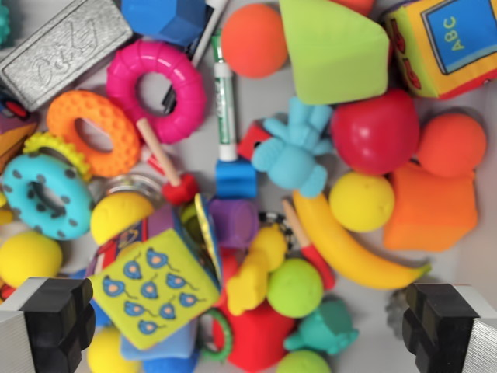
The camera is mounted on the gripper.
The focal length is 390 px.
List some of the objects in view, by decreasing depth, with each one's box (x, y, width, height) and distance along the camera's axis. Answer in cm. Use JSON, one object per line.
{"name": "teal teapot toy", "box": [284, 300, 75, 55], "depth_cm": 41.8}
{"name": "yellow banana", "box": [294, 191, 137, 99], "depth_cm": 40.6}
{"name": "blue spotted ring", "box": [3, 152, 91, 88], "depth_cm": 37.3}
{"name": "green marker", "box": [211, 30, 27, 132], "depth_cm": 37.0}
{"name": "blue rubber bear toy", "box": [252, 97, 81, 101], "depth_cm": 36.8}
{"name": "orange ball", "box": [418, 113, 69, 64], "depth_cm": 36.6}
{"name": "orange ring", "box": [47, 91, 93, 86], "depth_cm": 35.8}
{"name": "pink ring", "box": [106, 40, 101, 104], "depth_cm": 35.5}
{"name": "silver metal box", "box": [0, 0, 133, 111], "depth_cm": 35.2}
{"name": "red apple", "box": [331, 89, 89, 86], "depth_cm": 34.0}
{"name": "orange ball", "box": [221, 4, 67, 74], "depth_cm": 33.0}
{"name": "lime green block", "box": [280, 0, 109, 105], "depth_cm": 29.7}

